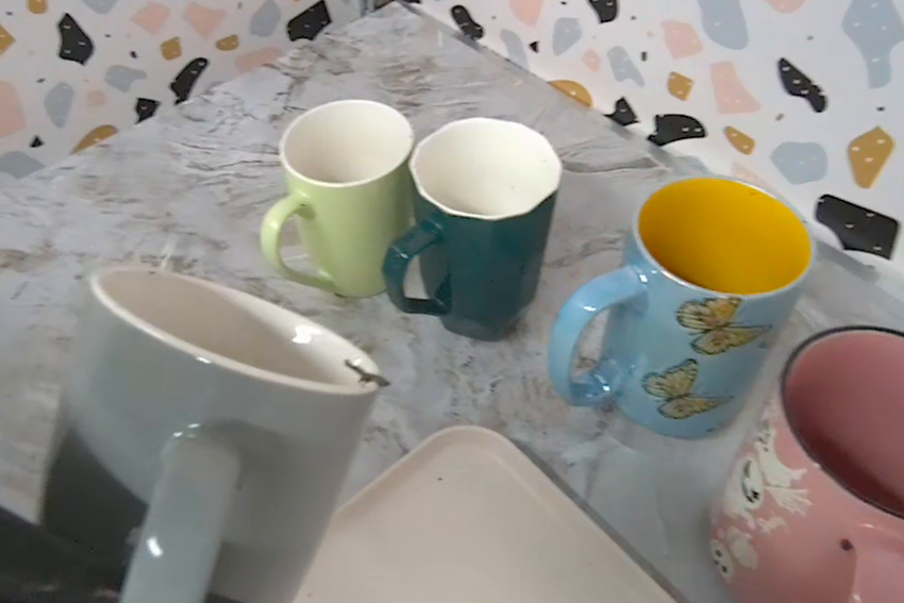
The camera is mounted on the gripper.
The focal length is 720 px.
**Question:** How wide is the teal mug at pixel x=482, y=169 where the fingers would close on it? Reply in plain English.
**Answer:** About 0.074 m across.

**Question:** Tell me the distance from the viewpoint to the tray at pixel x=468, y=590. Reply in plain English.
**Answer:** Depth: 0.363 m.

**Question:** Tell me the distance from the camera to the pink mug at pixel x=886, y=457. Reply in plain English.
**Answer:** Looks like 0.320 m.

